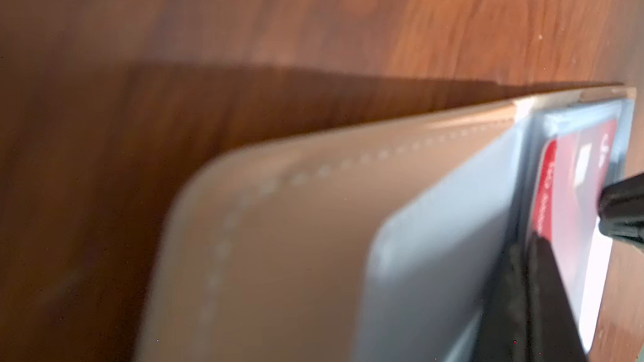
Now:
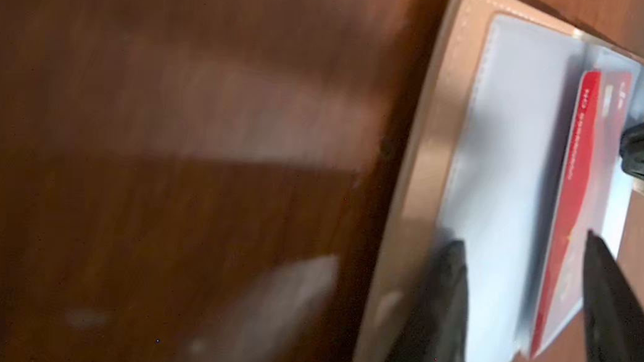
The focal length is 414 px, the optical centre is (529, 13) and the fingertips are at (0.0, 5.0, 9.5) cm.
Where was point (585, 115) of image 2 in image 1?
[550, 195]
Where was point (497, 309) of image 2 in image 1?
out of view
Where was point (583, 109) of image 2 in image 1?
[547, 189]
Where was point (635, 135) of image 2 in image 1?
[617, 196]
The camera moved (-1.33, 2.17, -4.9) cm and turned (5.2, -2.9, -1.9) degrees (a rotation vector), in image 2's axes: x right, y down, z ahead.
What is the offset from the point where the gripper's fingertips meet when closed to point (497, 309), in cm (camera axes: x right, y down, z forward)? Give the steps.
Match in image 1: out of view, so can't triangulate
Depth ≈ 12.7 cm
Right of the camera ≈ -1.0 cm
Down from the camera ≈ 8.5 cm
Offset = (right, down, depth) − fingertips = (-1.0, 8.5, 12.7) − (0.0, 5.0, 9.5) = (-1.0, 3.5, 3.2) cm
Between the fingers? no
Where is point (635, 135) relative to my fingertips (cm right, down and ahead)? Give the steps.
Match in image 1: (617, 196)
Lens distortion: small
Corrected for the turn = (617, 196) rotated by (-5.2, 2.9, 1.9) degrees = (637, 249)
Shift in y = 249 − 135 = 114 px
Pixels from centre = 249 − 13 = 236 px
Depth = (focal length × move down − pixels from centre × move ahead) / shift = (414 × 2.17 − 236 × (-4.9)) / 114 = (898.38 − (-1156.4)) / 114 = 2054.78 / 114 = 18.0 cm
Right of the camera ≈ 4.6 cm
Down from the camera ≈ 5.0 cm
Offset = (right, down, depth) − fingertips = (4.6, 5.0, 18.0) − (0.0, 5.0, 9.5) = (4.6, 0.0, 8.5) cm
Between the fingers? no
